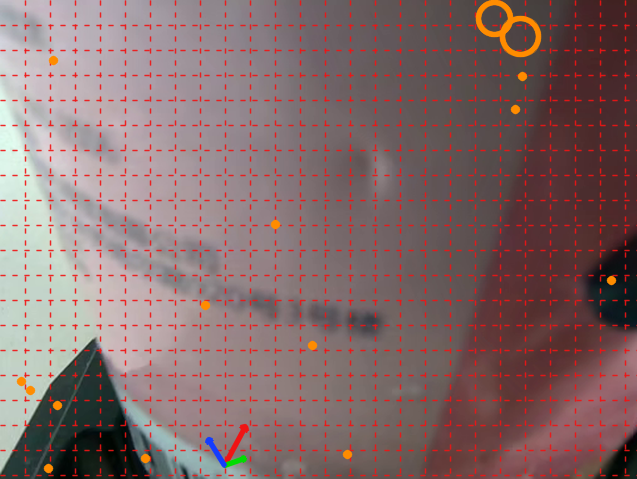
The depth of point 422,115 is 0.043 m.
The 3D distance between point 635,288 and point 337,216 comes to 0.038 m.
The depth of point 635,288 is 0.058 m.
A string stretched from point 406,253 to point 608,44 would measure 0.025 m.
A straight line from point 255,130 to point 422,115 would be 0.015 m long.
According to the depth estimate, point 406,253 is 0.047 m from the camera.
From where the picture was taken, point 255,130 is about 0.044 m away.
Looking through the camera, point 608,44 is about 0.042 m away.
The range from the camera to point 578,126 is 0.045 m.
